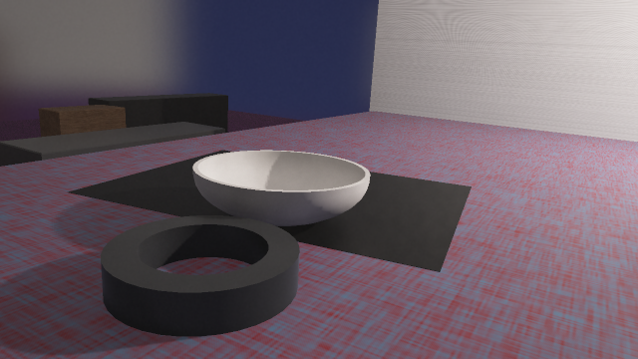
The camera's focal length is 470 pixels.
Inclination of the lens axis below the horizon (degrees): 14
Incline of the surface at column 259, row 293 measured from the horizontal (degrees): 90
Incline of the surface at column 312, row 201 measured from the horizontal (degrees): 79
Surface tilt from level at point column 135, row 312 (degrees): 90
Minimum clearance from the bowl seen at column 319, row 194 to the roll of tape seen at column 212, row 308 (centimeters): 1.2
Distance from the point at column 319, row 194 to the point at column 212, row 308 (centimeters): 13.4
